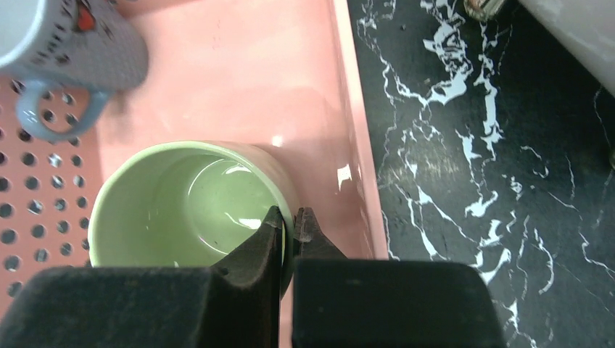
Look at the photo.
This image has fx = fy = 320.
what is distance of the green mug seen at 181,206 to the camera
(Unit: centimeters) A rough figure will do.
18 centimeters
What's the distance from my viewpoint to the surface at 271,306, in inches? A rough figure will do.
3 inches
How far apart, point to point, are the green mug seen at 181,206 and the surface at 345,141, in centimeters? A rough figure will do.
11 centimeters
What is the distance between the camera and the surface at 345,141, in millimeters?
210 millimeters
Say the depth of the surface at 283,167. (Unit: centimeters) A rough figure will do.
21 centimeters
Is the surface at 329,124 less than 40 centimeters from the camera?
Yes
